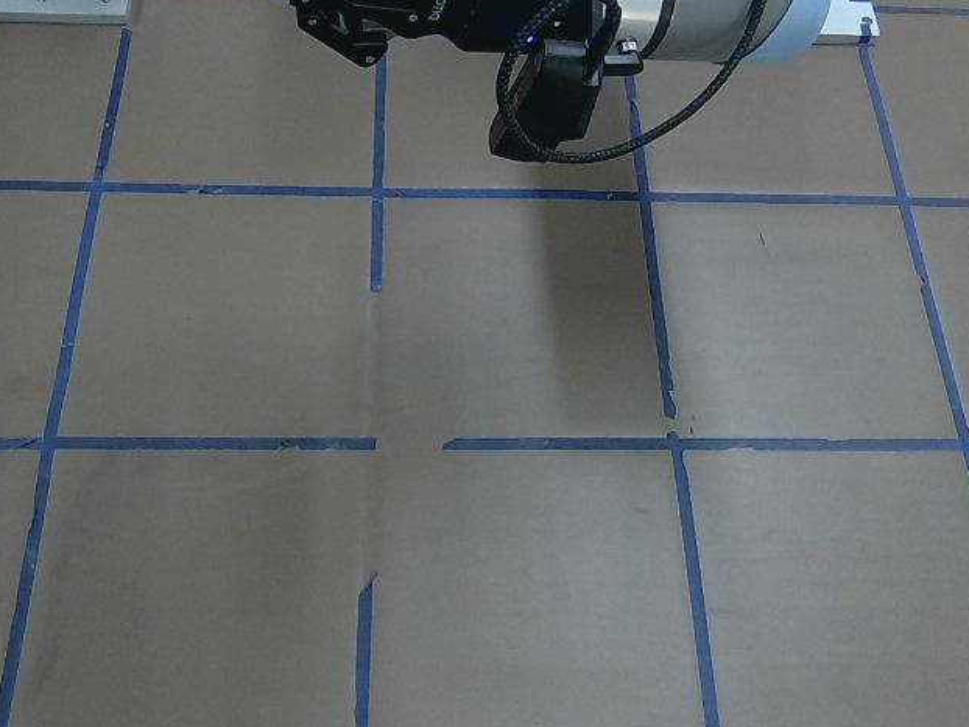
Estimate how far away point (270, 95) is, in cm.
102.0
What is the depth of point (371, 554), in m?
0.805
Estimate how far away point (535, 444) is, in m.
0.858
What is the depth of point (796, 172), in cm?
99.9
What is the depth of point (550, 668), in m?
0.772
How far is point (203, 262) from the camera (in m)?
0.929
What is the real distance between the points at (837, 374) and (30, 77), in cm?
77.5
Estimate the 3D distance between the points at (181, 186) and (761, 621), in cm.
60.1
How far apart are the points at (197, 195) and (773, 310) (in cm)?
51.1
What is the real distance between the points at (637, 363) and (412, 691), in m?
0.317
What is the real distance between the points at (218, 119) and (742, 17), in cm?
55.6
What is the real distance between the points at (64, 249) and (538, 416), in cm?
42.7
